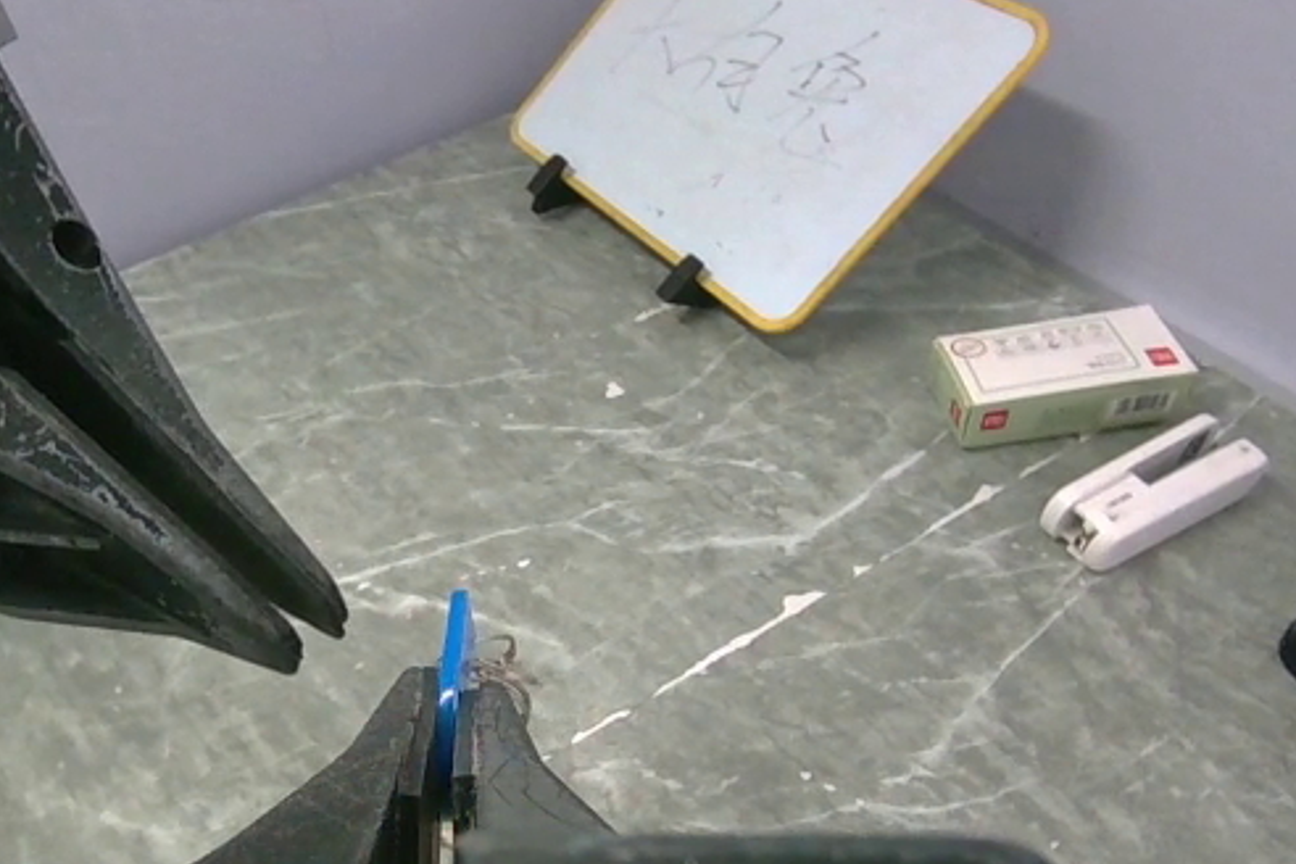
If you covered the half of the photo that doesn't show the white stapler, which half would stay visible, left or right?
Answer:
Right
If air were blown at the white stapler from the photo's middle outward, which way would the white stapler be pushed, right or left?
Answer:
Right
